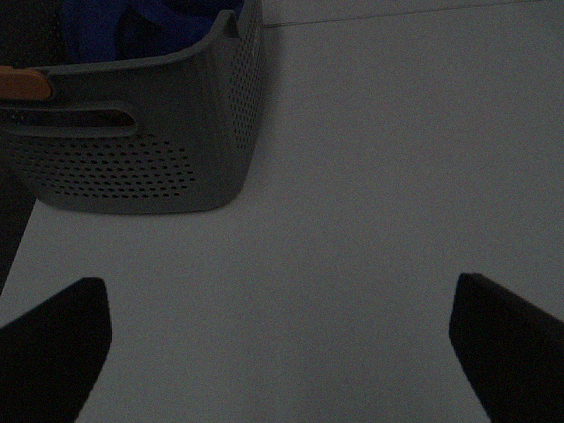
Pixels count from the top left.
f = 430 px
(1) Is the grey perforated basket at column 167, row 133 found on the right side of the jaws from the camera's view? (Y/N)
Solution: N
